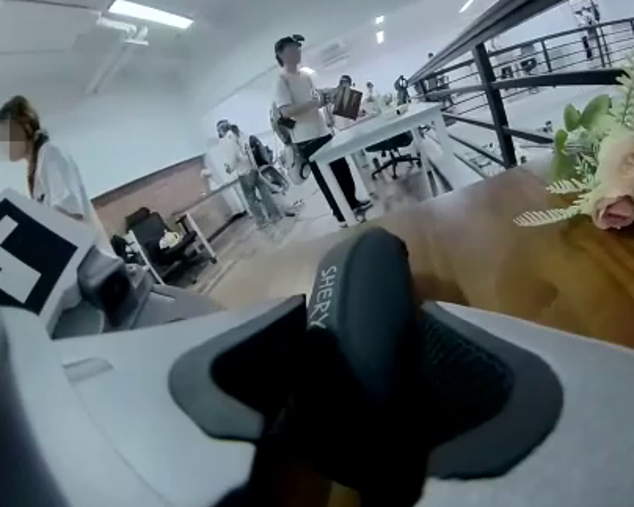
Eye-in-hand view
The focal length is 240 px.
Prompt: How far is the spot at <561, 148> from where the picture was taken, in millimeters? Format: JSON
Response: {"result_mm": 138}

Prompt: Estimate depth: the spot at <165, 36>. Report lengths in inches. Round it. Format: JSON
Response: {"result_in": 105}

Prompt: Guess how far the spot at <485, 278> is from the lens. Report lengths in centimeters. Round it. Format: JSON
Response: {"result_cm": 14}

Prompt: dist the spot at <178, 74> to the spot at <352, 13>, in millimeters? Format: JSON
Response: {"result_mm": 3489}

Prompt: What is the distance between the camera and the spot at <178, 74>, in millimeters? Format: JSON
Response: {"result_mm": 3561}

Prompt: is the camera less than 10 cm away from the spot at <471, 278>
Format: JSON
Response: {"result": false}

